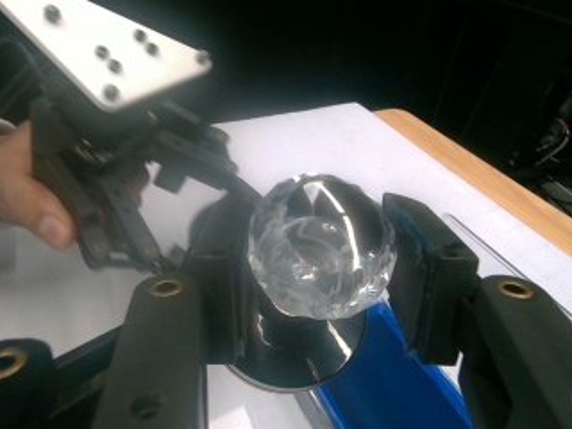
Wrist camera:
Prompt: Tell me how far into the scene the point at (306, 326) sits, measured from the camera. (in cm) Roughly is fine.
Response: ~10 cm

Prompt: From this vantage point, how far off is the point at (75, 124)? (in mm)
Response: ~183 mm

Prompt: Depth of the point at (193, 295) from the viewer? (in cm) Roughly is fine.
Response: ~7 cm

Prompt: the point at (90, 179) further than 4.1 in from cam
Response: yes

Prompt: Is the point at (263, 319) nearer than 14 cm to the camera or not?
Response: yes

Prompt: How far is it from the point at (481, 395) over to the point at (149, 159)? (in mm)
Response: ~204 mm

